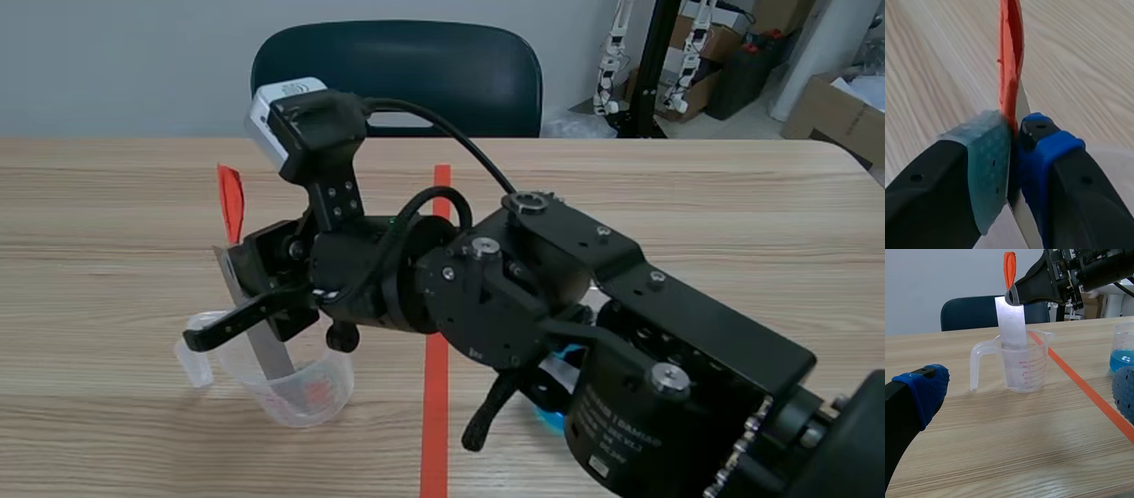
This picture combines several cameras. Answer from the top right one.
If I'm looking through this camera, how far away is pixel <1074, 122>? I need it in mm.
284 mm
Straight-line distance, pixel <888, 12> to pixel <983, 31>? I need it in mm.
116 mm
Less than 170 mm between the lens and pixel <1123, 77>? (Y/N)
N
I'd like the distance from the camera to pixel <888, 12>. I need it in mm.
419 mm
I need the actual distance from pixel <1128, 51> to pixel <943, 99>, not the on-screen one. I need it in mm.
146 mm
